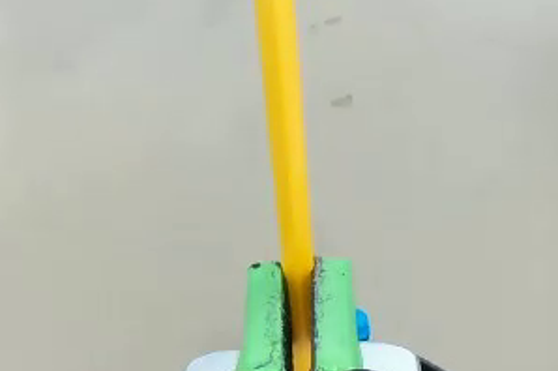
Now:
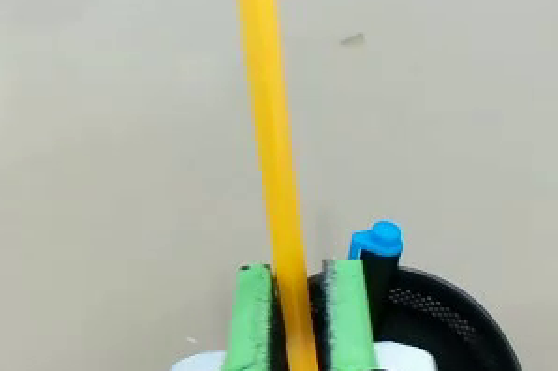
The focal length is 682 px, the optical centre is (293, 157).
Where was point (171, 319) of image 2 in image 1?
[165, 370]
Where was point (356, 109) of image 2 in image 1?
[345, 171]
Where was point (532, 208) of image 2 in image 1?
[510, 272]
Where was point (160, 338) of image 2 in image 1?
out of view
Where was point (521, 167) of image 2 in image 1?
[501, 232]
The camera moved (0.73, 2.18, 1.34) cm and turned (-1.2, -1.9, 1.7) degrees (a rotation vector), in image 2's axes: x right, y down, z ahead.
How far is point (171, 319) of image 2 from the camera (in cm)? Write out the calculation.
Same point in image 1: (165, 370)
Lens distortion: too large to triangulate
Estimated depth ≈ 28.2 cm
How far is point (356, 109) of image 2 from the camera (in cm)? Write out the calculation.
Same point in image 1: (345, 171)
Lens distortion: small
With the camera's turn undone = (345, 171) rotated by (1.2, 1.9, -1.7) degrees = (368, 155)
Parallax in y = 155 - 109 = 46 px
Pixels from centre = 155 - 157 = -2 px
Depth = (focal length * move down - pixels from centre * move ahead) / parallax = (682 * 2.18 - (-2) * 1.34) / 46 = (1486.76 - (-2.68)) / 46 = 1489.44 / 46 = 32.4 cm
